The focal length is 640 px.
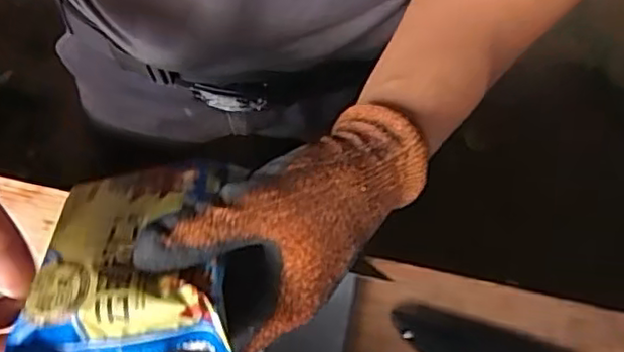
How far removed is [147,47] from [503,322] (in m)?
0.400

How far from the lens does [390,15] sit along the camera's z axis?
399 mm

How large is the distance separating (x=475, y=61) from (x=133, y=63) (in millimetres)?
265

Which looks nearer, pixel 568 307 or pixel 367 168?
pixel 367 168

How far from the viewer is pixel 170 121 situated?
2.014 feet

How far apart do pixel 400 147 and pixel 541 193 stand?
4.354 feet

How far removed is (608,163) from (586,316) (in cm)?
98.3

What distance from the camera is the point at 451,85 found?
0.325 meters

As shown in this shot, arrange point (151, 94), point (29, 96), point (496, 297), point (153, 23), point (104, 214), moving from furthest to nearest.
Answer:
1. point (29, 96)
2. point (496, 297)
3. point (151, 94)
4. point (153, 23)
5. point (104, 214)

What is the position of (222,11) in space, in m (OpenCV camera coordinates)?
(-0.053, -0.097, 0.371)

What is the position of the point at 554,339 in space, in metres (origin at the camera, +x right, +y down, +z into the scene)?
(0.214, 0.145, 0.623)

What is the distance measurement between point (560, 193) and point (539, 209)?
0.056 meters

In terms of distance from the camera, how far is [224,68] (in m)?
0.455

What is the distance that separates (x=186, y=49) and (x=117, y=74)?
0.443 ft

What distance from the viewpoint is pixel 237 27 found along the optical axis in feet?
1.286

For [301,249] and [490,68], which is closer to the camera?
[301,249]

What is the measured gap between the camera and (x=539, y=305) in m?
0.630

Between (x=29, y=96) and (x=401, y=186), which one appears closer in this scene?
(x=401, y=186)

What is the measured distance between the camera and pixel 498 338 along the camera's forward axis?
0.604m

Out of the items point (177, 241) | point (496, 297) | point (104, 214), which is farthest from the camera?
point (496, 297)

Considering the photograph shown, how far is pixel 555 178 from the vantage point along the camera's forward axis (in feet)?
5.063

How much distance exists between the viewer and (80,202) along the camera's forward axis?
321mm

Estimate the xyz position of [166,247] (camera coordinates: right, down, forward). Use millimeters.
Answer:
(-64, 31, 277)
